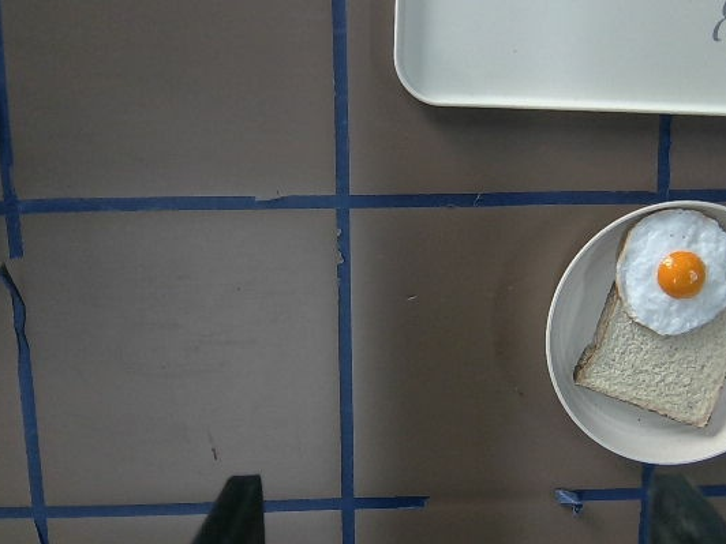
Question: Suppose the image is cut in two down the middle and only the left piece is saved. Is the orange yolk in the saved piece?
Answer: no

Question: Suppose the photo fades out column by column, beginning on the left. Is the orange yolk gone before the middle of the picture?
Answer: no

